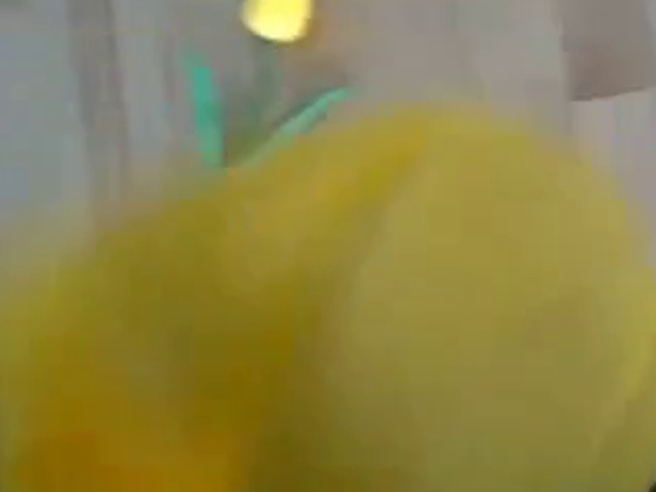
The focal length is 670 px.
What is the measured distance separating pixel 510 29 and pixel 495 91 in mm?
34

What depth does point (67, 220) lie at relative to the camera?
40.7 cm

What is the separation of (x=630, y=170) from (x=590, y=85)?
0.049 meters

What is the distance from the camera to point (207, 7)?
1.277 ft

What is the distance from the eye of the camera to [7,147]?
418 millimetres

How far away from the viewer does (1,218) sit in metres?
0.417

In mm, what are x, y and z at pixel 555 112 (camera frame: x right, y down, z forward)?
(119, -70, 338)

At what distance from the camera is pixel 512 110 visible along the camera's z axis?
34.4 centimetres

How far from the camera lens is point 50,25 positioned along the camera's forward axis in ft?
1.359

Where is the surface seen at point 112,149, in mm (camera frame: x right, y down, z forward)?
(-119, -55, 402)

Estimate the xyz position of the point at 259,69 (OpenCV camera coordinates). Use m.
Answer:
(-0.036, -0.098, 0.380)

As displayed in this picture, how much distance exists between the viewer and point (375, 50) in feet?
1.193

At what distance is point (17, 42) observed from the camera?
41.8 centimetres

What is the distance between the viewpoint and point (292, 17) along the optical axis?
0.375 m

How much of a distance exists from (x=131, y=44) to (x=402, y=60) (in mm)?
157
